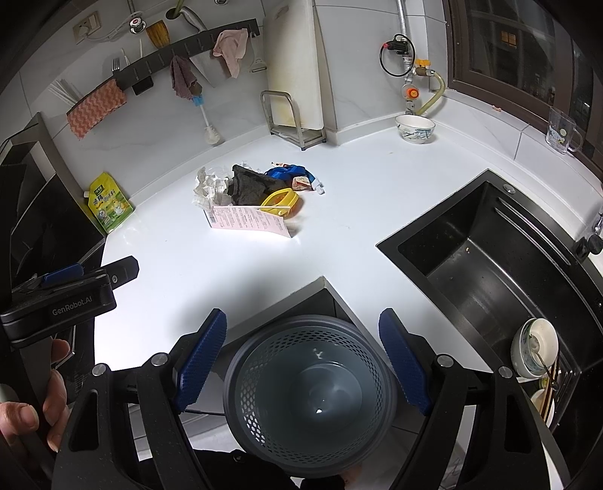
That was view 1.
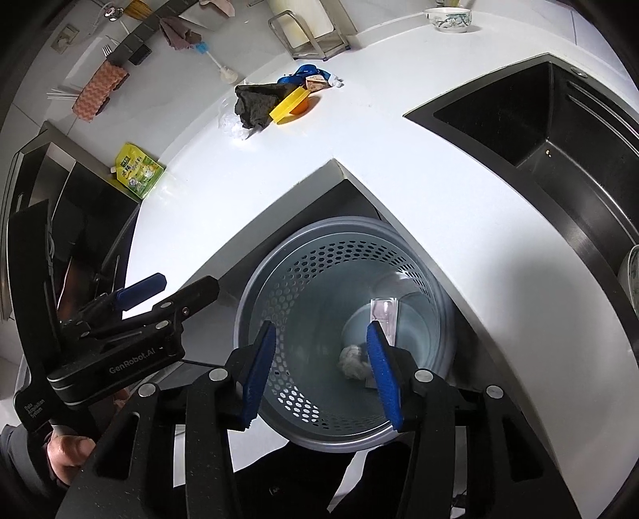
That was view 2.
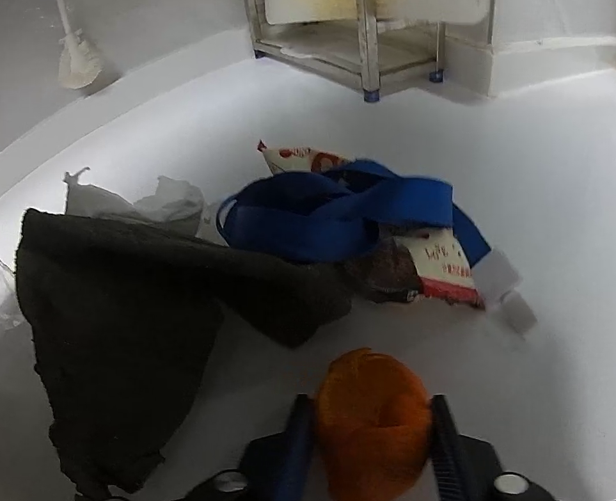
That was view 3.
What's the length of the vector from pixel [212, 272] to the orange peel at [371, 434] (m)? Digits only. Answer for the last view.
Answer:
0.068
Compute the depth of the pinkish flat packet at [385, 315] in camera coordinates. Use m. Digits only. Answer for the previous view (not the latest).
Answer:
0.458
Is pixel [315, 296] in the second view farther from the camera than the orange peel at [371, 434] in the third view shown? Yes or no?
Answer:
yes
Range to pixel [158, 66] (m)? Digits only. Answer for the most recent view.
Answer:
0.385
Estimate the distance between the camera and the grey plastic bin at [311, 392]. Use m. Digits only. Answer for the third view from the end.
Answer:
0.493
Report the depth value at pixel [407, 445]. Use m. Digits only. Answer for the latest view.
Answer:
0.092
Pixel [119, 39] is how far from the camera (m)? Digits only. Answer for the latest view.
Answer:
0.344
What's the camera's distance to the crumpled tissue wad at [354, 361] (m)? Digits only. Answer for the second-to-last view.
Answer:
0.448
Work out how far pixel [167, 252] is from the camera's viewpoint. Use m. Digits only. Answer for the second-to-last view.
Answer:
0.352
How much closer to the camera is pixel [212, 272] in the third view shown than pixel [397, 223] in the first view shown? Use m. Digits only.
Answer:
0.250
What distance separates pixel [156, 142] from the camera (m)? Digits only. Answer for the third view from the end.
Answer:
0.542
